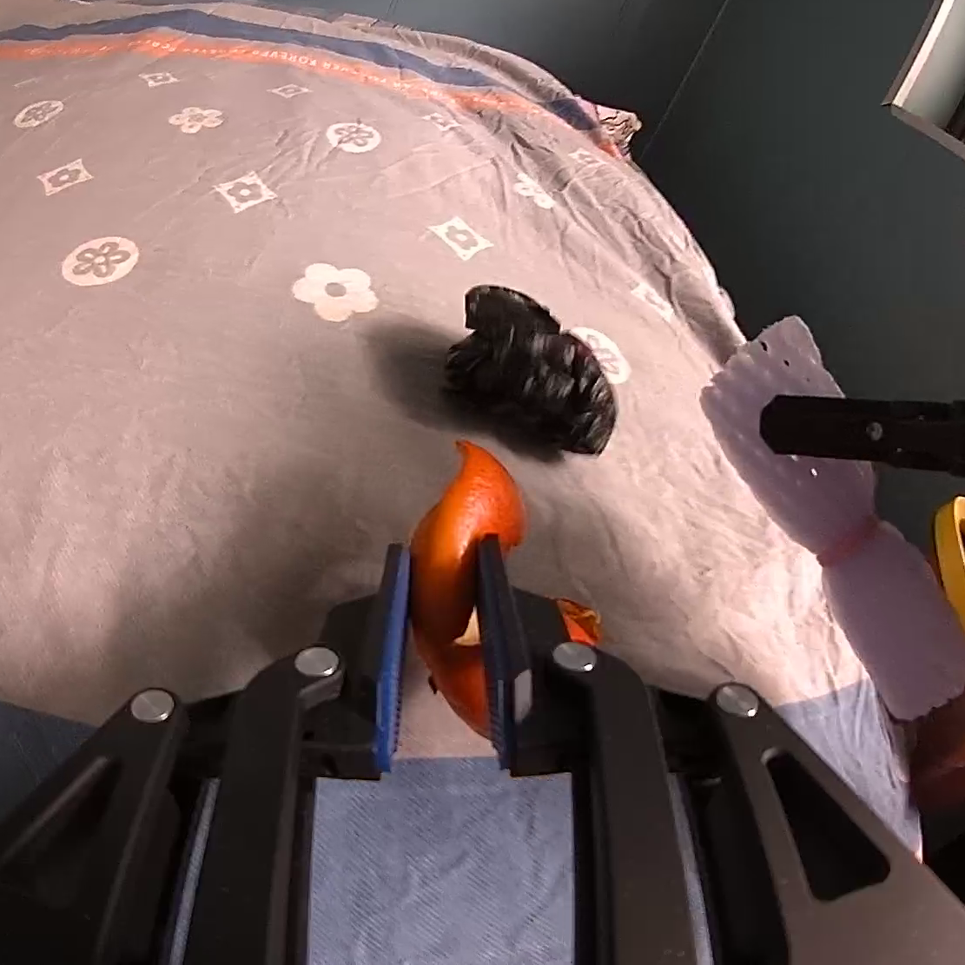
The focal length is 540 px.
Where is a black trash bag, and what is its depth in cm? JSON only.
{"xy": [518, 366], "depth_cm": 22.2}
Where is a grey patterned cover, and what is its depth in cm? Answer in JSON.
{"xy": [102, 304], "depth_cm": 21.7}
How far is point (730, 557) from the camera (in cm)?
23.7
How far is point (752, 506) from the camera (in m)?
0.266
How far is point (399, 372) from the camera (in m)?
0.252
